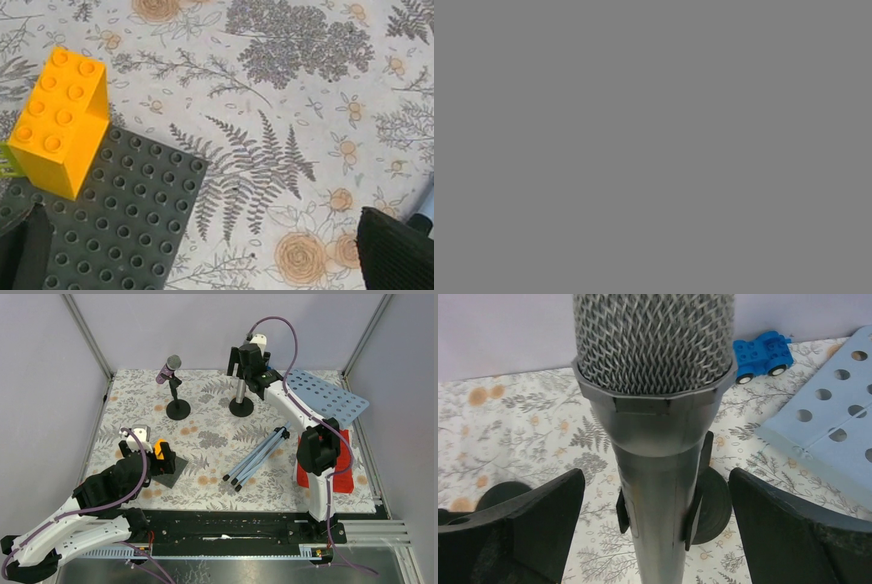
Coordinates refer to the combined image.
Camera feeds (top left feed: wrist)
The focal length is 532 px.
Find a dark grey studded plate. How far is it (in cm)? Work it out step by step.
Pixel: (115, 227)
Opposite edges: (13, 184), (178, 245)
Span in the image = √((178 − 13)² + (245 − 184)²) = 176 px
Physical span ≈ 12.3 cm
Distance = focal length × physical span / span in the image = 532 × 12.3 / 176 = 37.2 cm
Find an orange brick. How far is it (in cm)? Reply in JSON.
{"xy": [59, 122], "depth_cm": 28.6}
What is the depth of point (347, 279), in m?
0.394
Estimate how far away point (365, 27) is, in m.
0.467
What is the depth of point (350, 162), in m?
0.424
